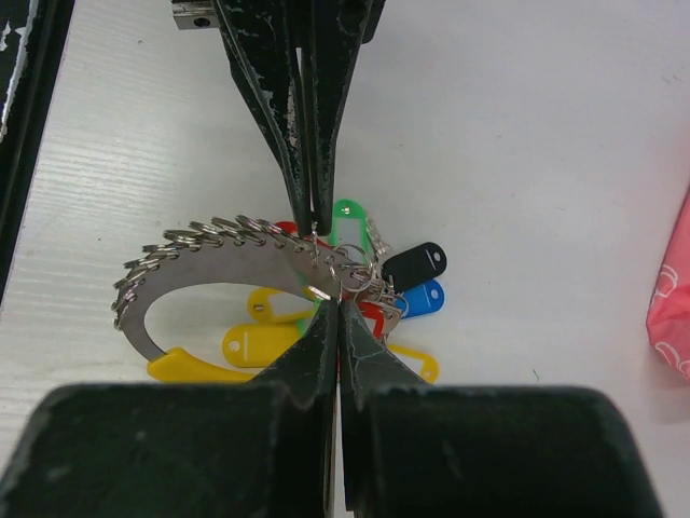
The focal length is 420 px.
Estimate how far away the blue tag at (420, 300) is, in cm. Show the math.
Actual size ≈ 1.7 cm
Endpoints: (414, 287), (426, 313)
Size in pixels = √((426 − 414)² + (313 − 287)²) = 29 px
Depth = focal length × actual size / size in pixels = 420 × 1.7 / 29 = 24.6 cm
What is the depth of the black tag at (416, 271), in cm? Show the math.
Actual size ≈ 2.1 cm
Endpoints: (408, 251), (421, 283)
Size in pixels = √((421 − 408)² + (283 − 251)²) = 35 px
Depth = focal length × actual size / size in pixels = 420 × 2.1 / 35 = 25.2 cm
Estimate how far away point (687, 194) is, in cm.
35.6
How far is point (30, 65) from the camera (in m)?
0.202
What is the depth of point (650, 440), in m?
0.309
